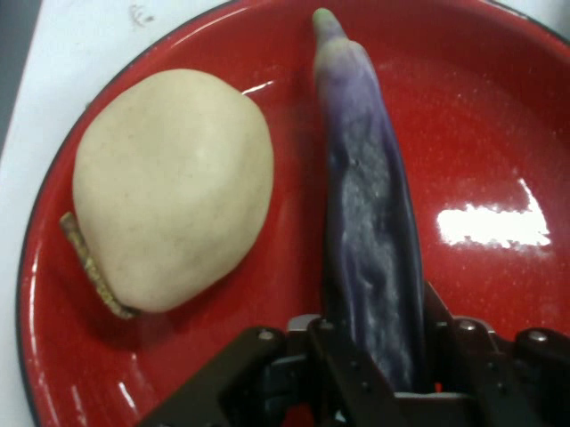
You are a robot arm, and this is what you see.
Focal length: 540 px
the potato - width	8 centimeters
the red plate z-depth	24 centimeters
the eggplant distance from lens	17 centimeters
the potato z distance from camera	18 centimeters
